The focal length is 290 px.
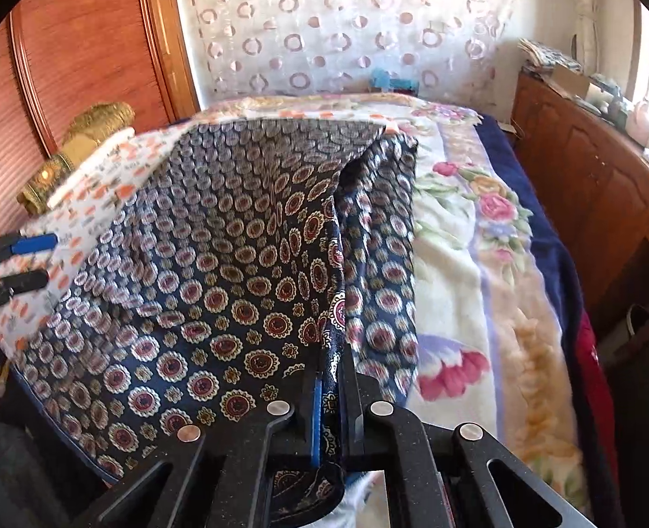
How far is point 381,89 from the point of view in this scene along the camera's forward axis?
1616 millimetres

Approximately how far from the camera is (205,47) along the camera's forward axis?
163.1 cm

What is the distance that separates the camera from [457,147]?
828mm

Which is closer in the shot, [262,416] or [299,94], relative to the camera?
[262,416]

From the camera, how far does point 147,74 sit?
0.959 meters

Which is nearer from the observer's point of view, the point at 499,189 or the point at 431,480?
the point at 431,480

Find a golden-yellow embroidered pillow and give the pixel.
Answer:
(78,147)

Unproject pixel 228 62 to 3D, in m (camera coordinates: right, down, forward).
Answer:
(-0.719, -1.519, 1.722)

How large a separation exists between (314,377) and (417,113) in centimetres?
122.1

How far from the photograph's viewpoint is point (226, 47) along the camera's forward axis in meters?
1.627

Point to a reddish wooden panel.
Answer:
(74,54)

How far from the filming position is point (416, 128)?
0.935 meters

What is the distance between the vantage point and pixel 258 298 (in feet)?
0.550

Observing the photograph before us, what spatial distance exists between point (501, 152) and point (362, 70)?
1.282m

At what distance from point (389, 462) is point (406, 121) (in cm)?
113.0

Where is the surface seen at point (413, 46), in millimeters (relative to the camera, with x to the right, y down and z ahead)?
(560, -1417, 1429)

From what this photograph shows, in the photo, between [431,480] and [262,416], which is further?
[262,416]

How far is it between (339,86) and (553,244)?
1773mm

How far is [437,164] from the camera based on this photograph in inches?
29.10
